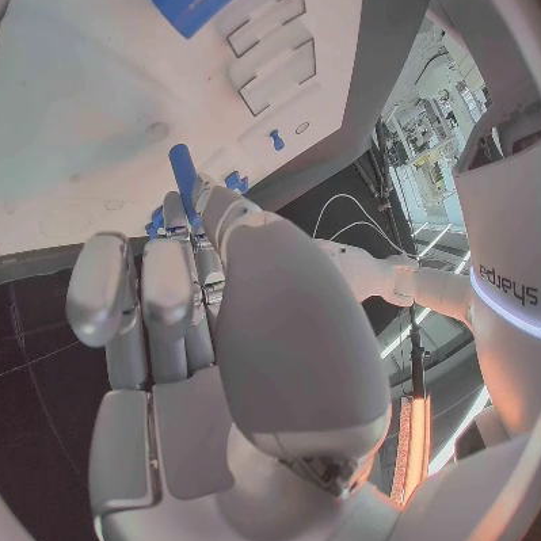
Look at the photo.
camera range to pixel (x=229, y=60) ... 3.9 inches
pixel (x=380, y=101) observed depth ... 10.5 inches
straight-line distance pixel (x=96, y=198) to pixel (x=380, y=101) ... 18.8 inches
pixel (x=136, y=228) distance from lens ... 9.5 inches
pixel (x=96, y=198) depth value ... 5.0 inches
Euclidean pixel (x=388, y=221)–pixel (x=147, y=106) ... 32.7 inches
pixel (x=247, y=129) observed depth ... 7.2 inches
